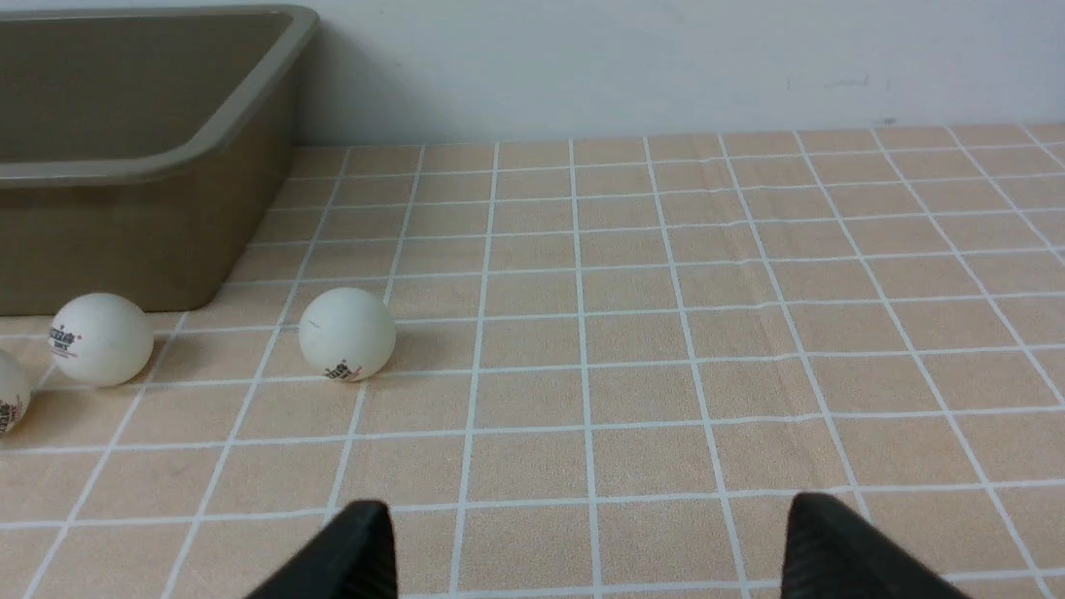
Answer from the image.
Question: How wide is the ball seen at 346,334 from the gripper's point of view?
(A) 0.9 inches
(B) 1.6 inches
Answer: B

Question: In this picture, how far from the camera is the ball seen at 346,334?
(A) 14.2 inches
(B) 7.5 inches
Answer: A

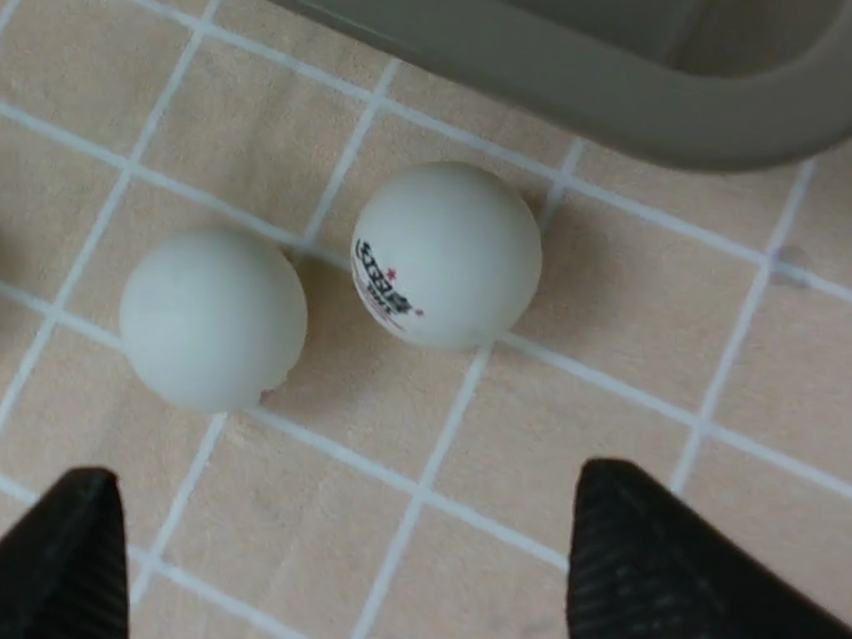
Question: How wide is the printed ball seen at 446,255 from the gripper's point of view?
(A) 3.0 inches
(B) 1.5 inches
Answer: B

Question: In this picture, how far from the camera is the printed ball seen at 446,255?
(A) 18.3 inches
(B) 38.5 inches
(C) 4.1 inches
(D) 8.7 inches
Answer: D

